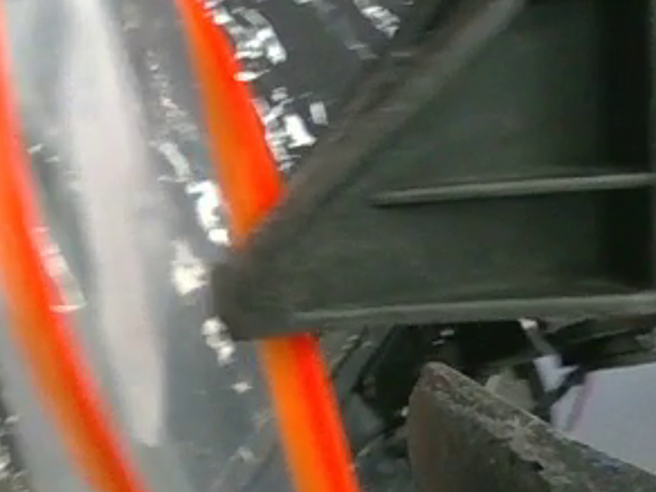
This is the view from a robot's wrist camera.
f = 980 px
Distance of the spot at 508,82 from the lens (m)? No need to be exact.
0.18

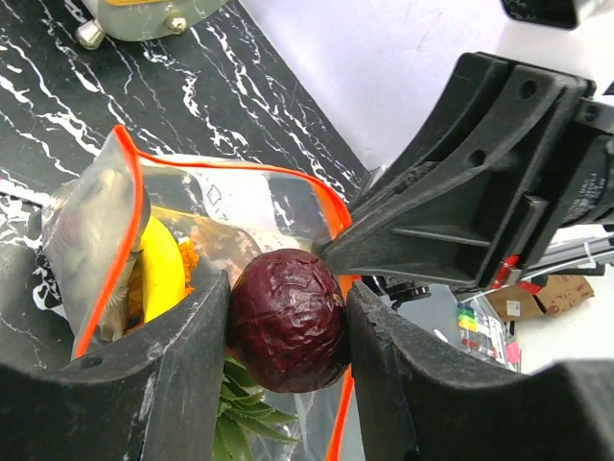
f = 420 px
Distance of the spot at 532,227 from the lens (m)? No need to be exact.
0.19

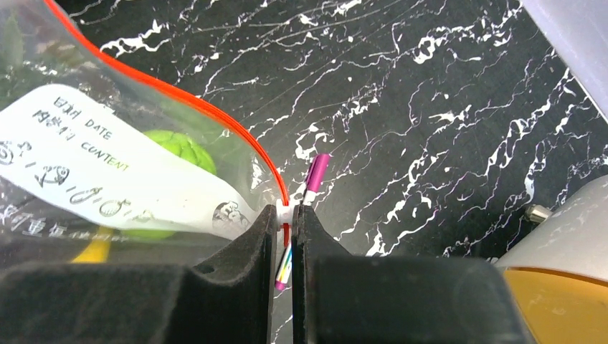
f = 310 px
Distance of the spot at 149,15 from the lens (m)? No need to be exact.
0.30

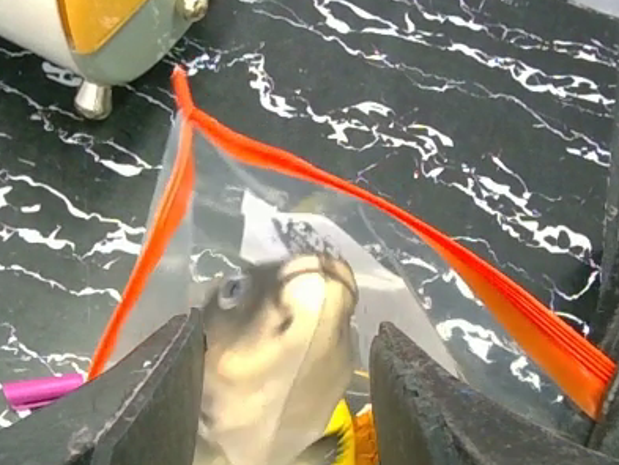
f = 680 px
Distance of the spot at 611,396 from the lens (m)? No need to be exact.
0.13

